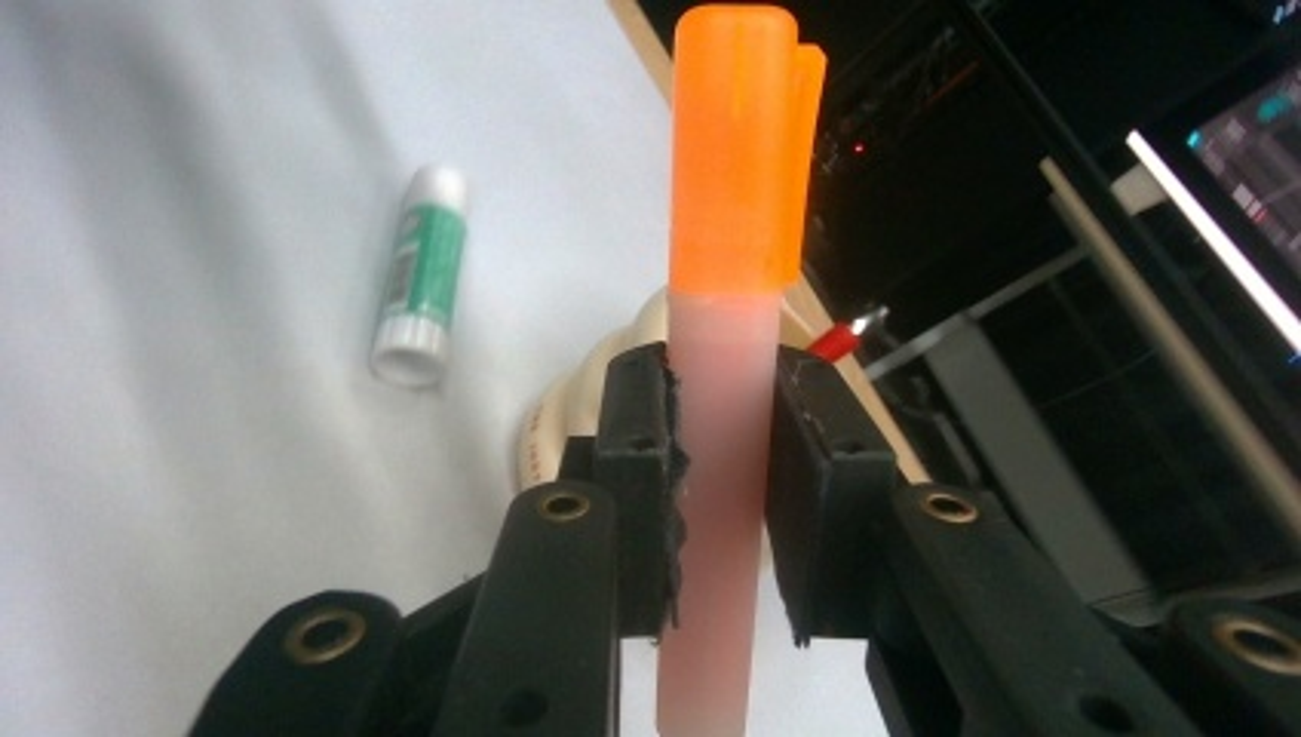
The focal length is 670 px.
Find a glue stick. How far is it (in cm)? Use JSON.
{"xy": [409, 354], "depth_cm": 23.0}
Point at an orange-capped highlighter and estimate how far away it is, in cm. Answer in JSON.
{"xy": [747, 75], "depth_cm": 7.5}
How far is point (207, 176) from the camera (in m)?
0.233
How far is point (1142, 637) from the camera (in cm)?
6.2
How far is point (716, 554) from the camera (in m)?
0.095
